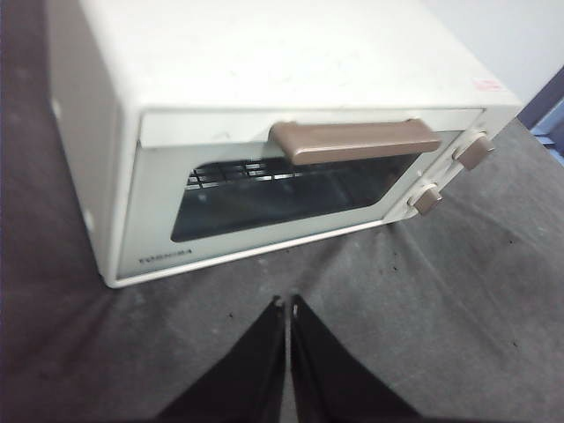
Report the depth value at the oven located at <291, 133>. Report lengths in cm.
Around 22.9 cm.
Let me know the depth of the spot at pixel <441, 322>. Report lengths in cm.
The spot at pixel <441, 322> sits about 44.9 cm away.
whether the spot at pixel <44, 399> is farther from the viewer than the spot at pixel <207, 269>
No
